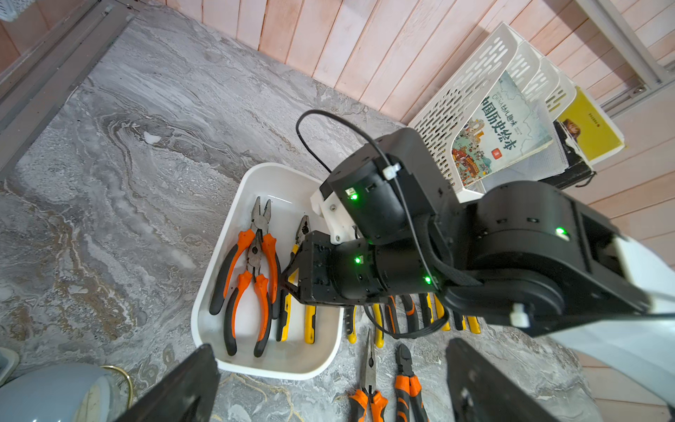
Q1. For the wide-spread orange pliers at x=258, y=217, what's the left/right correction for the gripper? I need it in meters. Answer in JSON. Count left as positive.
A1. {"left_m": 0.111}

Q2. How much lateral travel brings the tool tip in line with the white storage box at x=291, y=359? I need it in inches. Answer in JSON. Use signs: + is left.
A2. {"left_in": 1.9}

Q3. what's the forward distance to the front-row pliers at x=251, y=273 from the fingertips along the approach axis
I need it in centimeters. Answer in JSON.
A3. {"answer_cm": 18.9}

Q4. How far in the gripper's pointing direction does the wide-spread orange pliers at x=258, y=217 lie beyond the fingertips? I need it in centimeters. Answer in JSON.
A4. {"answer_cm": 26.1}

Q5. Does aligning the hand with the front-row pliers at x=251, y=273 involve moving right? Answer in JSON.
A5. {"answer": false}

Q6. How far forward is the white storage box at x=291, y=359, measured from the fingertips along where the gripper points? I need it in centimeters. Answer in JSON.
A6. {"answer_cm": 12.6}

